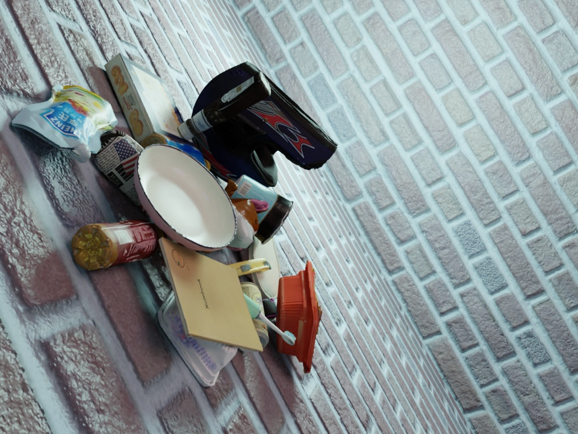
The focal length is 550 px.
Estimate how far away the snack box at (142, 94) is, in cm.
109.8
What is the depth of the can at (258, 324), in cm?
97.0
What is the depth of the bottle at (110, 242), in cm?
74.4
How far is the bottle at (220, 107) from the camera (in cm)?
108.6
